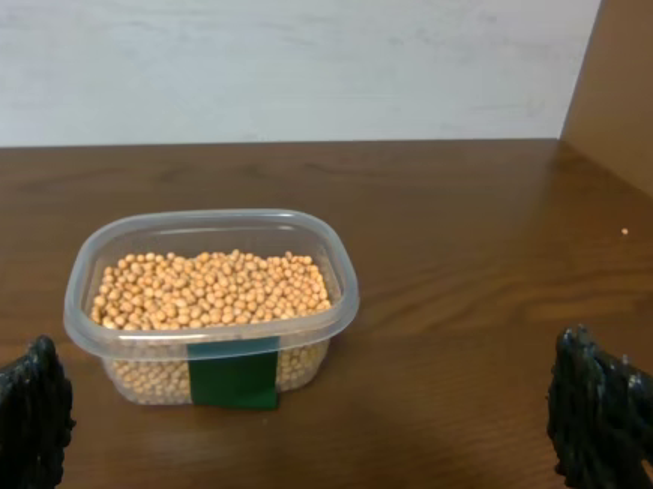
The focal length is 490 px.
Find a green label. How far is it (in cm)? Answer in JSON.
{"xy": [233, 381], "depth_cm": 26.2}
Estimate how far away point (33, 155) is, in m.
0.559
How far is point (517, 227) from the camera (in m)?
0.471
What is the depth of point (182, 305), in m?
0.264
